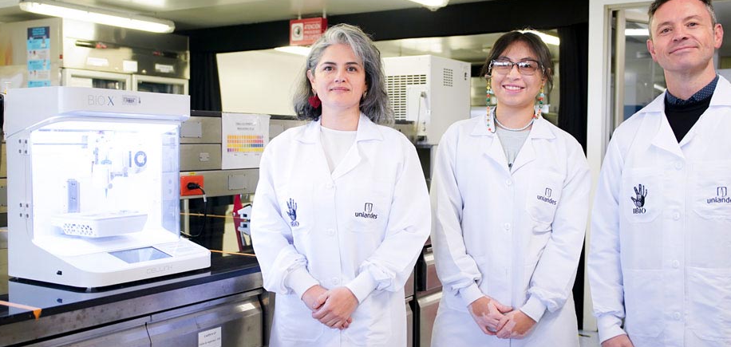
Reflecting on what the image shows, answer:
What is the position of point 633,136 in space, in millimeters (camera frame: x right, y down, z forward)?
(679, -93, 1788)

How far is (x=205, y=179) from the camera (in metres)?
3.26

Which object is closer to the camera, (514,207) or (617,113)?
(514,207)

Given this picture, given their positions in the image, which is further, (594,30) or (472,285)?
(594,30)

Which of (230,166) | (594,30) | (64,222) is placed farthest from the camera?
(594,30)

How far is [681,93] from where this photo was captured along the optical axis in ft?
5.63

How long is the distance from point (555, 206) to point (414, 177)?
411 millimetres

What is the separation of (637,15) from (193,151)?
11.1 feet

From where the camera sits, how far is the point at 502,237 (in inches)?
77.6

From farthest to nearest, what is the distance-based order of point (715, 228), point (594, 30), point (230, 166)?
point (594, 30) → point (230, 166) → point (715, 228)

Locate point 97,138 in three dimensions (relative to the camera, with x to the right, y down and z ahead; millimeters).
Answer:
(-738, -96, 1951)

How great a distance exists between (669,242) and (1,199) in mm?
2276

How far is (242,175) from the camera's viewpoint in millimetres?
3455

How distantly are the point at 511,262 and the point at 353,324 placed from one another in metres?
0.48

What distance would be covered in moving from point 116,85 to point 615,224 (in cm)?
588

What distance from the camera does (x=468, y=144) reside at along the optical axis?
2.07 metres

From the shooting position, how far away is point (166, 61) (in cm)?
721

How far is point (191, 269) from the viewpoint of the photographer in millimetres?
1966

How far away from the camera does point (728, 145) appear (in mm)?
1603

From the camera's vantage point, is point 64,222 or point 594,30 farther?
point 594,30

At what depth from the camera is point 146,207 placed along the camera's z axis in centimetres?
211

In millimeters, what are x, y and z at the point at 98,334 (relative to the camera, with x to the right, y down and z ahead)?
(-637, 385, 1676)

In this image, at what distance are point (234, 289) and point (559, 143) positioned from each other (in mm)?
1028
